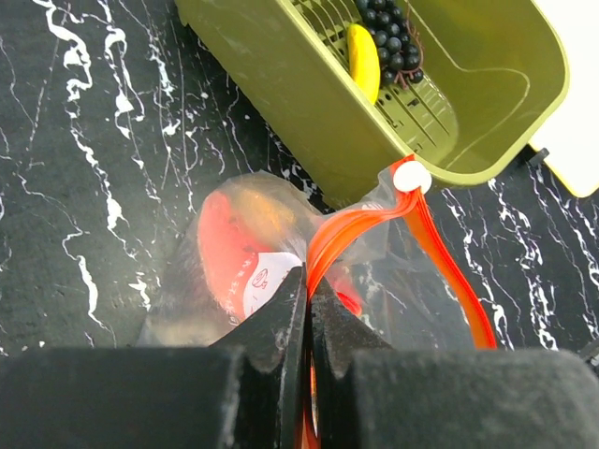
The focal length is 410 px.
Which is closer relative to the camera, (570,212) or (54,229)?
(54,229)

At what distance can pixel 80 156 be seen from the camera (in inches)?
14.43

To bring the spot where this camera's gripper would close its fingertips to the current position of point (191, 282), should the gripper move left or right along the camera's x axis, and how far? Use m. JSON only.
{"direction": "left", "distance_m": 0.096}

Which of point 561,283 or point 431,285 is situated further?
point 561,283

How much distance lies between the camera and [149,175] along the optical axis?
15.12 inches

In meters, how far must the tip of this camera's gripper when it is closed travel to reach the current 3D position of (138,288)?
0.253

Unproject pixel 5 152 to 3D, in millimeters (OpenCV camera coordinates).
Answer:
(-246, -60, 345)

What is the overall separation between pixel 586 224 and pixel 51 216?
70.8 cm

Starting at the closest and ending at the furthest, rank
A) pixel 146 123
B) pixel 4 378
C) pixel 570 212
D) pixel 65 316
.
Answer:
pixel 4 378, pixel 65 316, pixel 146 123, pixel 570 212

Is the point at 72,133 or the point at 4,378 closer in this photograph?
the point at 4,378

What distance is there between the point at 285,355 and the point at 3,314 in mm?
328

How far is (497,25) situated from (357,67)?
0.162 meters

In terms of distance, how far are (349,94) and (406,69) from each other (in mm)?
235

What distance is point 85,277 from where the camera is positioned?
0.342 metres

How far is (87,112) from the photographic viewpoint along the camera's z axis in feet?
1.243

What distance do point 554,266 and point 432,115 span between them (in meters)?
0.280

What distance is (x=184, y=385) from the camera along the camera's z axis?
36mm

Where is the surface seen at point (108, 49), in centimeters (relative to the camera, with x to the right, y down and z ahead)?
(-18.8, -17.2, 40.3)

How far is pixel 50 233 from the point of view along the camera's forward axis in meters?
0.341

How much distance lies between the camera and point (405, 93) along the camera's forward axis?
51.0cm

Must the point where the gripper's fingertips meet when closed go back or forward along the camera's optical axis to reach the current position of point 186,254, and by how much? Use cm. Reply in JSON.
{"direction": "forward", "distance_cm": 21.6}

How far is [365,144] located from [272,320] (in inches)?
9.53

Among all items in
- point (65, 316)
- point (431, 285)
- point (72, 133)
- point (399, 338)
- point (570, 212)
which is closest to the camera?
point (65, 316)

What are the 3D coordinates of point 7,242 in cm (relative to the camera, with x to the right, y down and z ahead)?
(-23.3, 1.5, 32.8)

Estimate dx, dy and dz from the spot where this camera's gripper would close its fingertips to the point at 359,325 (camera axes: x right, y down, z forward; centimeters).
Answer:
(1.1, 0.3, -5.5)

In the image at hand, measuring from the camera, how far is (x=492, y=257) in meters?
0.518

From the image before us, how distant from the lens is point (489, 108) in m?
0.472
